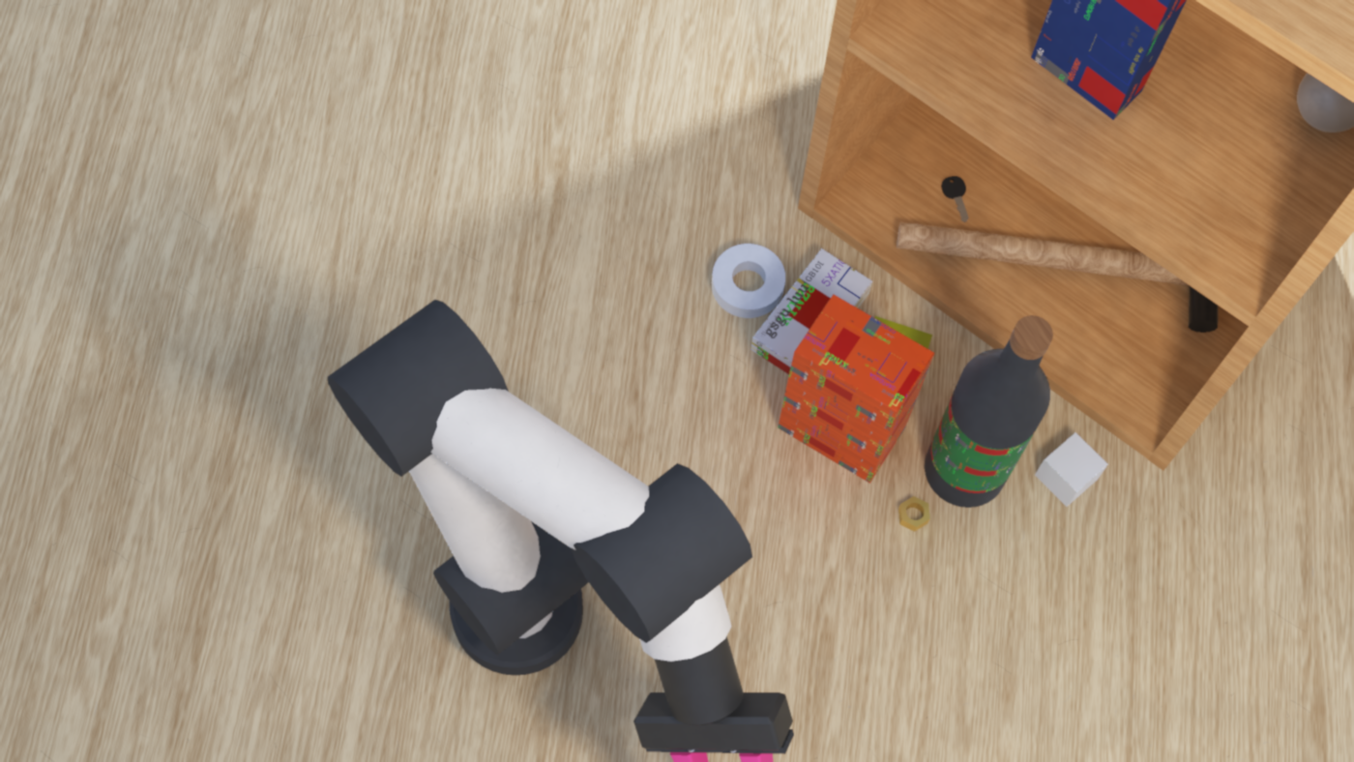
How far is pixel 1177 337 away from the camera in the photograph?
1.728 m

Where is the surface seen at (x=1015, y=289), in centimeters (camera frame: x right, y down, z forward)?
(32.0, -8.6, 174.3)

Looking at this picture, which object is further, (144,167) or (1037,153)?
(144,167)

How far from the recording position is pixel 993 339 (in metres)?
1.724

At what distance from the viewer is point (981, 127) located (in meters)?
1.469

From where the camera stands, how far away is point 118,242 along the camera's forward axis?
5.754 feet

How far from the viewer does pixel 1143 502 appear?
168.2 cm

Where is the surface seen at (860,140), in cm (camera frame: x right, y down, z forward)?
(17.4, -22.8, 175.0)

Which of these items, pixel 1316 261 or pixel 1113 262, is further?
pixel 1113 262

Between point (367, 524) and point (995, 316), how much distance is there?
613mm

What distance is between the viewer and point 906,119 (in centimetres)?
181.2

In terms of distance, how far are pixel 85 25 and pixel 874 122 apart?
79.4 centimetres

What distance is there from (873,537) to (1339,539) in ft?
1.391

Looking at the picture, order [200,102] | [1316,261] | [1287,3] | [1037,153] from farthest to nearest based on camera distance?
[200,102] > [1037,153] > [1316,261] > [1287,3]

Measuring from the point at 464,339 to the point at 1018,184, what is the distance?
71.1 cm

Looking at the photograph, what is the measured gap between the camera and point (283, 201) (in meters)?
1.776

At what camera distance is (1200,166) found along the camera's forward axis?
1.461m
